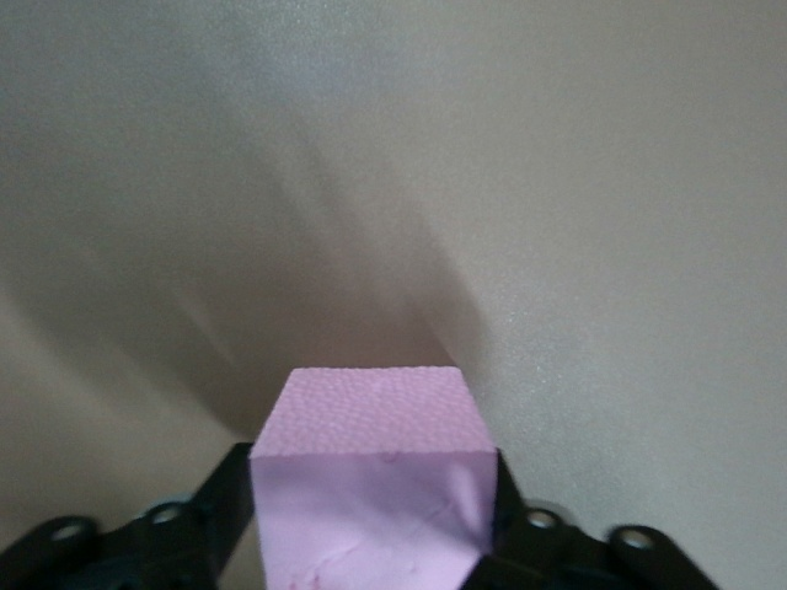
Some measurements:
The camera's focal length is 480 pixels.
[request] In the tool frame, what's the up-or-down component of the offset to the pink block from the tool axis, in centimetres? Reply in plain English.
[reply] In the gripper frame, the vertical correction needed to align with the pink block is 2.9 centimetres up.
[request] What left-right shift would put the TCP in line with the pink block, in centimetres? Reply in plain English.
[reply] In the left-right direction, the pink block is displaced from the claw by 0.5 centimetres to the right.
